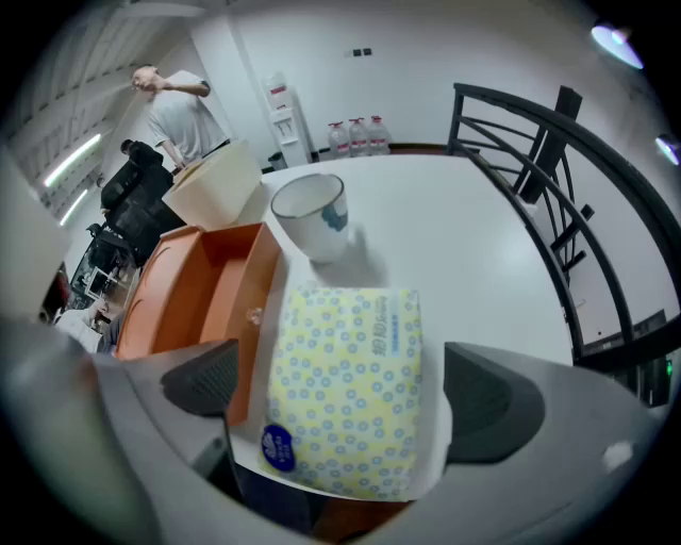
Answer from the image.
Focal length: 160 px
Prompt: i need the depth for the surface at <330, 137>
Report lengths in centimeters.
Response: Approximately 171.6 cm.

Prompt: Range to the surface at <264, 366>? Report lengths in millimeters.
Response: Somewhere near 157 mm.

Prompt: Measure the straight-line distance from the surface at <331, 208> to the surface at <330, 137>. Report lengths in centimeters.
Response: Straight line: 225.9 cm.

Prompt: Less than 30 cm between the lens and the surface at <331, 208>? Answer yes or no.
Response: yes

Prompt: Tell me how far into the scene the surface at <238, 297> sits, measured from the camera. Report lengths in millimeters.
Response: Looks like 148 mm.

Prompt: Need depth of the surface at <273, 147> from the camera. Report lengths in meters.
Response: 1.806 m or so.

